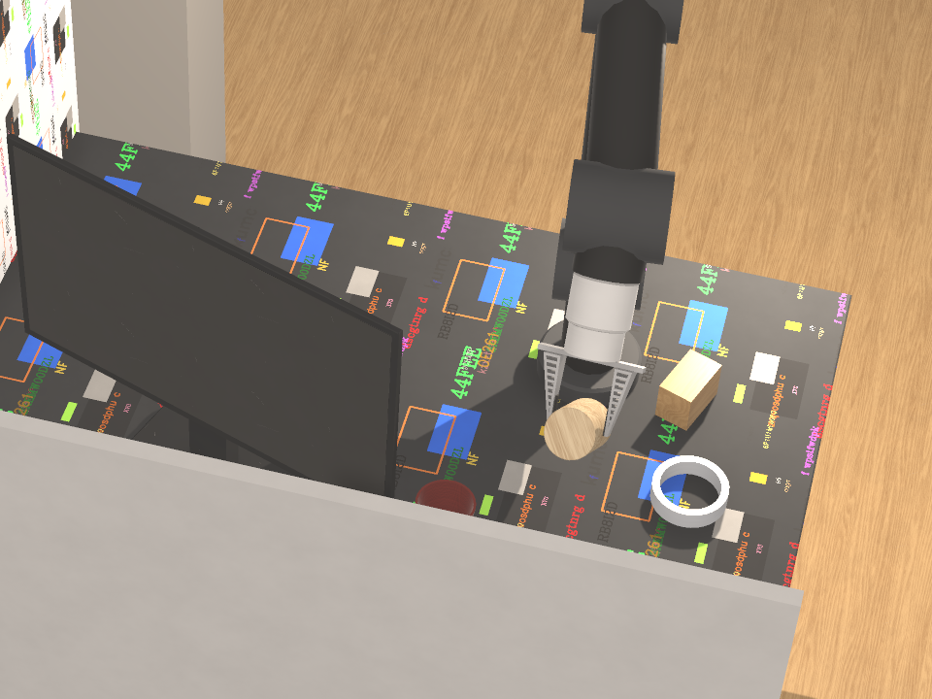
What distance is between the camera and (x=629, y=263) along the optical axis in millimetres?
2999

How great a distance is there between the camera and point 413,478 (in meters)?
3.471

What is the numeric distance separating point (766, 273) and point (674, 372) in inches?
45.60

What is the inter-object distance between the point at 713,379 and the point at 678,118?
1.428m

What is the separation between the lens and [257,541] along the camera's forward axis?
2.828 m

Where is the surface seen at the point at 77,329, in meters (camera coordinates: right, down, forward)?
(-0.467, -0.024, 3.388)

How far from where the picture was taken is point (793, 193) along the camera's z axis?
4.792 m

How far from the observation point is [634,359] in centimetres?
357.5

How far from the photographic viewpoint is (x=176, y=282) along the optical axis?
10.531 ft

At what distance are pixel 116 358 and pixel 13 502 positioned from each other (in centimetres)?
52.3

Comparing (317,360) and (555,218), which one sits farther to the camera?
(555,218)

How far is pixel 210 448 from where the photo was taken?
3.411 metres

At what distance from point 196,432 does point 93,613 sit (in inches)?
18.09

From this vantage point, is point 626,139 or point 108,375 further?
point 108,375

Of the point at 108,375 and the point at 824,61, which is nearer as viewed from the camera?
the point at 108,375

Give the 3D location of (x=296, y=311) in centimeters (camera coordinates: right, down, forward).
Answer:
(-18.7, -4.2, 311.7)

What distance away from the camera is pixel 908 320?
15.109 feet
